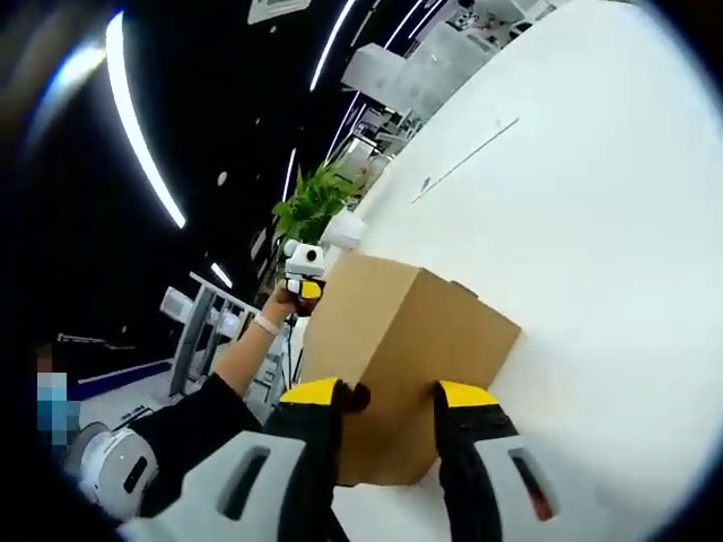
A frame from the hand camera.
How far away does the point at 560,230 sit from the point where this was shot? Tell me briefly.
Approximately 139 millimeters.
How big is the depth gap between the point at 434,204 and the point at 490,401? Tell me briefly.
300 millimeters more distance.
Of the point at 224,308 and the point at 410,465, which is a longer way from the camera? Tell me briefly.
It's the point at 224,308.
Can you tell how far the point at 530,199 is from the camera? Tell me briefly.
181 millimeters, roughly.
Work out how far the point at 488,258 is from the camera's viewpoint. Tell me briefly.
Its depth is about 208 millimeters.
